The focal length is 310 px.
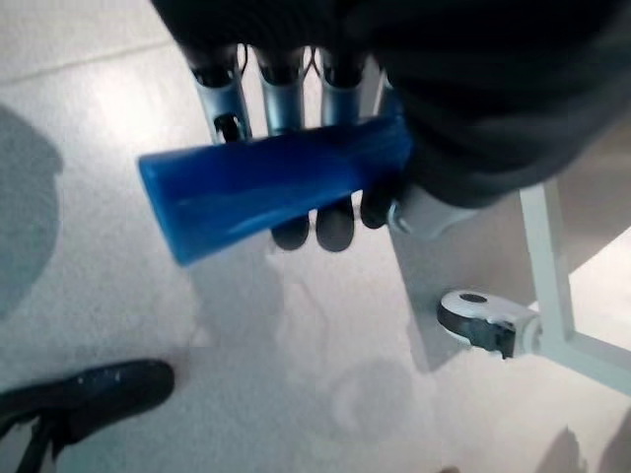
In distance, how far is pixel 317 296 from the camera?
1.662 feet

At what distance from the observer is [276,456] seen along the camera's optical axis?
0.50 m

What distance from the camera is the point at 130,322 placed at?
40.9 centimetres

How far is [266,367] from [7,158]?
42.4 cm

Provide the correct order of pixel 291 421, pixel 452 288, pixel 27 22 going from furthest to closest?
pixel 452 288, pixel 291 421, pixel 27 22

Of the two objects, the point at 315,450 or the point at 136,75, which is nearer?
the point at 136,75

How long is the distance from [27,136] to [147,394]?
1.140 ft

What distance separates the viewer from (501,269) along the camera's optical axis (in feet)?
2.22

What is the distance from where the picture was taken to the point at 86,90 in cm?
37.6

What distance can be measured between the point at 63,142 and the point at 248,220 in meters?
0.43

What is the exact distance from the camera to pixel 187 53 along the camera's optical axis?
3.36 inches

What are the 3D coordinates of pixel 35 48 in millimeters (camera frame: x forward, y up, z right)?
(354, 244, -338)

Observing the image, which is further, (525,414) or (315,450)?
(525,414)

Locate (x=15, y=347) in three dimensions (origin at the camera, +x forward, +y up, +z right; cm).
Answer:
(36.4, -11.2, -36.9)

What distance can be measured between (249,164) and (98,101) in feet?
1.40

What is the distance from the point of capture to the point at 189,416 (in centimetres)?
44.4

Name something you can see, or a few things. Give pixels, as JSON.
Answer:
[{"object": "blue crank handle", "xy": [266, 187]}]

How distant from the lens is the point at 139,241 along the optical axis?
407 mm
